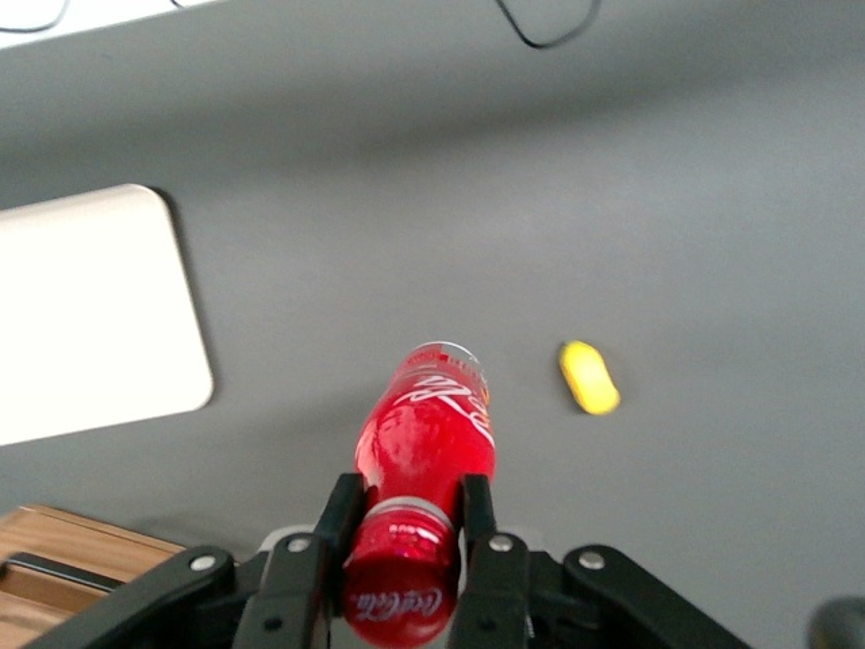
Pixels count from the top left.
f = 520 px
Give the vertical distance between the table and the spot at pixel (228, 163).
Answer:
Relative to the table, the height of the spot at pixel (228, 163) is 0 mm.
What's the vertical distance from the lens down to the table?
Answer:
The camera is 596 mm above the table.
